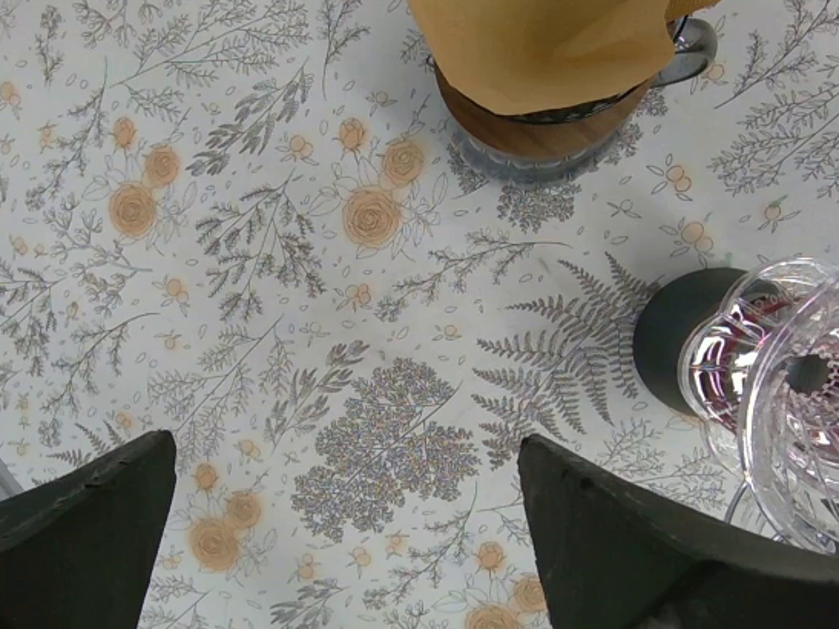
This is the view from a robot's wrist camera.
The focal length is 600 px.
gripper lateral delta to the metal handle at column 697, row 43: 16 cm to the right
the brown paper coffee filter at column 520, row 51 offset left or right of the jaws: 7 cm to the right
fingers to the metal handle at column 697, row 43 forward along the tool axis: 21 cm
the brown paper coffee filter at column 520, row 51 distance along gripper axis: 19 cm
